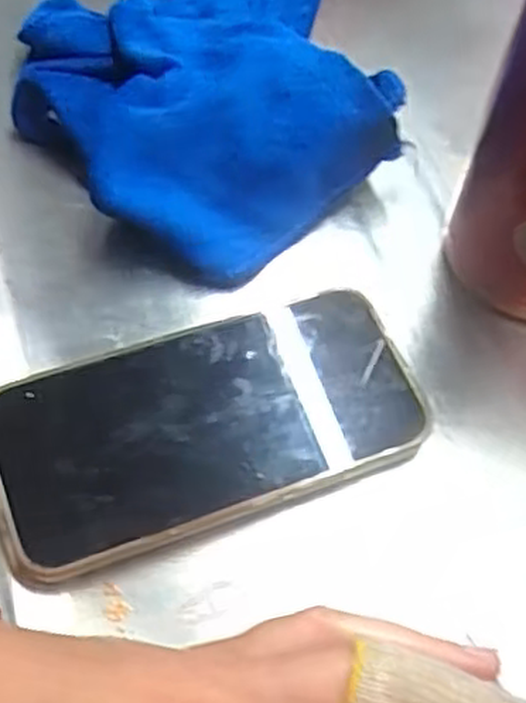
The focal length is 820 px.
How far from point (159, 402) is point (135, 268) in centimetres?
7.0

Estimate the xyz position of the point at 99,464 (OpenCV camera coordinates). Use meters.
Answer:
(-0.058, 0.041, 0.291)

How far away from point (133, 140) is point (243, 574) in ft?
0.581

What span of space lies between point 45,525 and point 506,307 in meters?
0.202

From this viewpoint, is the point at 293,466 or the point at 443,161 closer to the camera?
the point at 293,466

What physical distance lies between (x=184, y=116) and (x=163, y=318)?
0.268 ft

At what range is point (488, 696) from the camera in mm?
204

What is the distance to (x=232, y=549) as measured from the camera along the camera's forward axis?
29.5 cm

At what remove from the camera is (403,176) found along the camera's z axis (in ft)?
1.268

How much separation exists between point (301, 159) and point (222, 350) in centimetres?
9.3

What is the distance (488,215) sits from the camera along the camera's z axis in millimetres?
326

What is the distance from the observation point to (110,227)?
1.175ft

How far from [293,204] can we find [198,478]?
130 mm

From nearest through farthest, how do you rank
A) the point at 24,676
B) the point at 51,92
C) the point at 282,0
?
the point at 24,676 < the point at 51,92 < the point at 282,0

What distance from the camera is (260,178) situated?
1.151 ft

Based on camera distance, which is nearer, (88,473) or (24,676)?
(24,676)

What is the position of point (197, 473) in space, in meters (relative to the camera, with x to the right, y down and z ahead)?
(-0.024, 0.044, 0.292)

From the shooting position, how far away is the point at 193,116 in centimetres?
34.1

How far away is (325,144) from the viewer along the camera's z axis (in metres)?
0.356

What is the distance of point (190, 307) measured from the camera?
34.7 centimetres

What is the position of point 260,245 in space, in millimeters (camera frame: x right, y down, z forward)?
(-1, -45, 354)

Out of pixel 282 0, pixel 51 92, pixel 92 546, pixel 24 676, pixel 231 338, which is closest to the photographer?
pixel 24 676

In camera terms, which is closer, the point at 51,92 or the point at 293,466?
the point at 293,466
